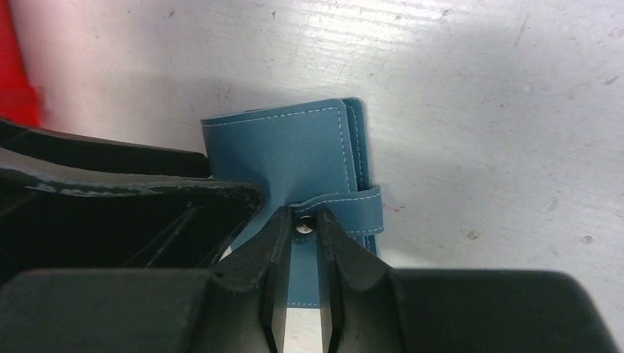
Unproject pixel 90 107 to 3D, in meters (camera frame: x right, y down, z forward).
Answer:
(-0.134, -0.042, 0.195)

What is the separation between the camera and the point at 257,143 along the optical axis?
0.148 metres

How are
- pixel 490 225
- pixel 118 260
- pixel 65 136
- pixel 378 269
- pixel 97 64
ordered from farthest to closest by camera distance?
pixel 97 64 → pixel 490 225 → pixel 65 136 → pixel 118 260 → pixel 378 269

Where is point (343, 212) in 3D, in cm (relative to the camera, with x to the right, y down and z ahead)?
(1.4, 1.6, 14.7)

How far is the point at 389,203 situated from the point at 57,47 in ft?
0.685

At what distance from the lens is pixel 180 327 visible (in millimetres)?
30

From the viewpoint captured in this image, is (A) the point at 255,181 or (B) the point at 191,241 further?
(A) the point at 255,181

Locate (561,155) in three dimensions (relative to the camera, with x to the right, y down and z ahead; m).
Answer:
(0.100, -0.009, 0.129)

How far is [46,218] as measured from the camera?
8.6 centimetres

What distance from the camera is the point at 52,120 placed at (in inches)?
8.23

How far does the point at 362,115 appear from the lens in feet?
0.484

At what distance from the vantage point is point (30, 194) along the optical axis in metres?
0.081

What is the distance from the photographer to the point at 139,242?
0.105 meters

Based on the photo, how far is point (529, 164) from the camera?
13.3cm

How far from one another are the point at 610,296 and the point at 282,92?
6.75 inches

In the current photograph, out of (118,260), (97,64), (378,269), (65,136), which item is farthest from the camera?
(97,64)

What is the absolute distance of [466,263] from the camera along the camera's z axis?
0.512 feet

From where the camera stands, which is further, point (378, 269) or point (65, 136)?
point (65, 136)

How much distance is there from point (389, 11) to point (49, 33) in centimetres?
19.3

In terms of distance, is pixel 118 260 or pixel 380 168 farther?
pixel 380 168

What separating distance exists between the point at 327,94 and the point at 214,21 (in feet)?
0.212

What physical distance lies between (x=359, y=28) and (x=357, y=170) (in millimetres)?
60
